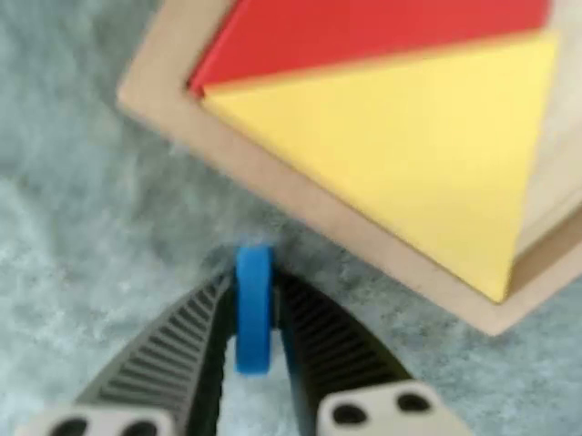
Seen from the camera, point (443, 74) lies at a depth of 79 millimeters.
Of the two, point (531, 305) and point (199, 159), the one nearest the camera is point (199, 159).
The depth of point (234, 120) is 83 millimeters.
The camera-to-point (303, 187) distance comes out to 93 millimeters.
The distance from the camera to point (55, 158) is 93 millimeters.
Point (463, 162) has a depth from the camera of 91 millimeters.
